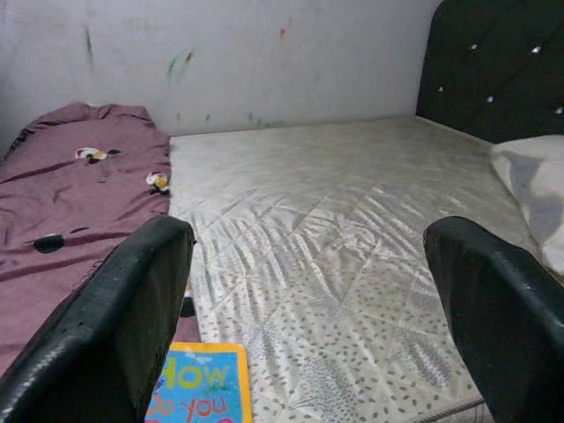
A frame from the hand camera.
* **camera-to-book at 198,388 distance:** 457 mm.
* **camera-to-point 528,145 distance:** 1014 mm.
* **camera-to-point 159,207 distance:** 886 mm.
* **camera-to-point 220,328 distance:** 571 mm.
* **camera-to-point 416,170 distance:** 1162 mm.
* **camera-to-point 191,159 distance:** 1236 mm.
